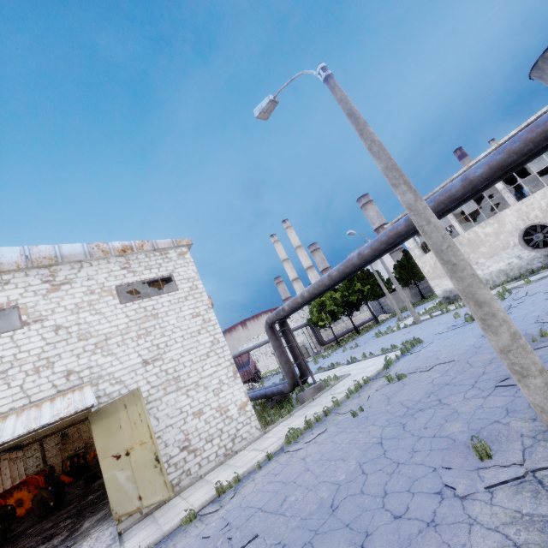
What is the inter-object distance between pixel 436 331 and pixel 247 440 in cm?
1339

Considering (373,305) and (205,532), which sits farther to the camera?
(373,305)

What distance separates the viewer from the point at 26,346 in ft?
35.8

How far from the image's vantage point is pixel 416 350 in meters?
15.3

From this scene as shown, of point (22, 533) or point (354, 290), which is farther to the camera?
point (354, 290)

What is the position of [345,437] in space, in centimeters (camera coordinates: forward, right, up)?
(856, 223, -512)

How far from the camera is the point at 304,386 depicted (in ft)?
67.4

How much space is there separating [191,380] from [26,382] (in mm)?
6186

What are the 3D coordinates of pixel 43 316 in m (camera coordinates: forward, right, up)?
(11.61, -9.78, -1.80)

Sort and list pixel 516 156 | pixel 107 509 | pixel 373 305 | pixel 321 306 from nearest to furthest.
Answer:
pixel 516 156 < pixel 107 509 < pixel 321 306 < pixel 373 305

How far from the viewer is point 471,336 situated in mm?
12844

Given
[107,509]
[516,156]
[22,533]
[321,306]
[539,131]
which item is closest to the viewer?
[539,131]

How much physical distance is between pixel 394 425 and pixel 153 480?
8.40m

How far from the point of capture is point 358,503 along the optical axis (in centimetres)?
537

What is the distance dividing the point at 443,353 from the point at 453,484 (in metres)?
9.08

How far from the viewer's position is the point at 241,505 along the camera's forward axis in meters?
7.48

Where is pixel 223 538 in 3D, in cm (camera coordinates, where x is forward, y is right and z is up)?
(617, -113, -595)

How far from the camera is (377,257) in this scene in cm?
1125

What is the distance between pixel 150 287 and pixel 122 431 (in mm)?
10411

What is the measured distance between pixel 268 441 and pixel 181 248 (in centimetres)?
1107

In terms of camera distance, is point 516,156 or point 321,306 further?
point 321,306

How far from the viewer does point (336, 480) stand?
649 centimetres

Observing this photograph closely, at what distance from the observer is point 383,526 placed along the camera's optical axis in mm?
4535
